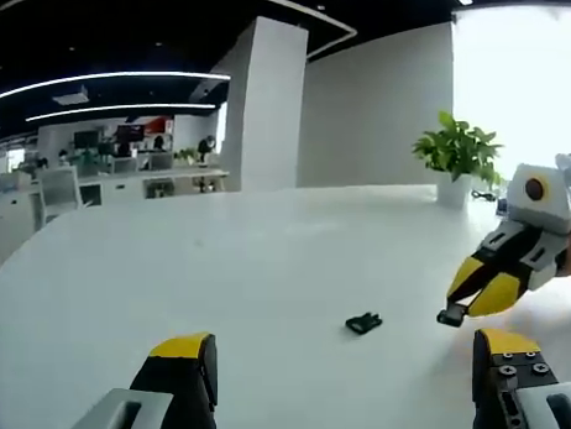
Q1. Is point (234,126) less than 20 feet from the camera?
A1. Yes

Q2. Point (153,125) to point (256,139), how far in feet?
A2. 9.7 feet

Q3. Camera distance of point (188,160) in feet?
A3. 14.3 feet

